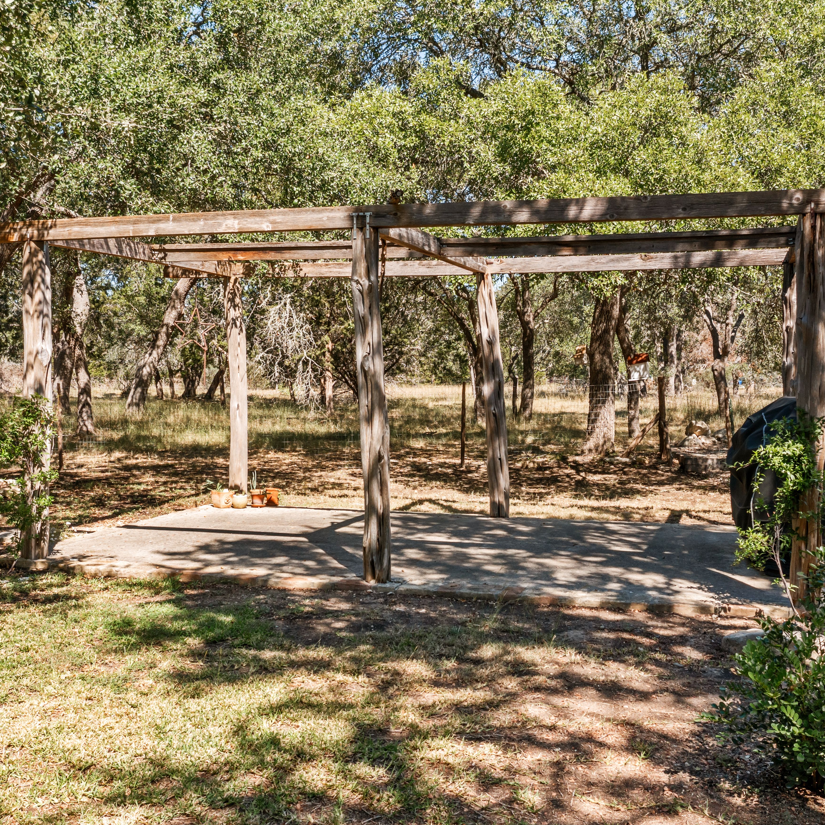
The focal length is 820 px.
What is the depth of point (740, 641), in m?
5.289
